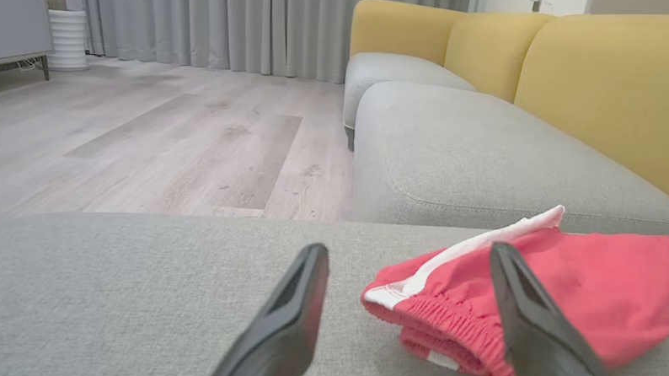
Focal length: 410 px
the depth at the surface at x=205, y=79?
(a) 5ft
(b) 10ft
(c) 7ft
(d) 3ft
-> (b) 10ft
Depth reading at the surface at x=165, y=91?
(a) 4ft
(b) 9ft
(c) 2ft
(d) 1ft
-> (b) 9ft
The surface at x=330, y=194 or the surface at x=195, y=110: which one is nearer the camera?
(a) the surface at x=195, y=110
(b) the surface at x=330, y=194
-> (b) the surface at x=330, y=194
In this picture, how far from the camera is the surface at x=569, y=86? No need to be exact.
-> 4ft
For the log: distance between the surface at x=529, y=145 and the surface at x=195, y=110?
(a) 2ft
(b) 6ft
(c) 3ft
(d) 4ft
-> (b) 6ft
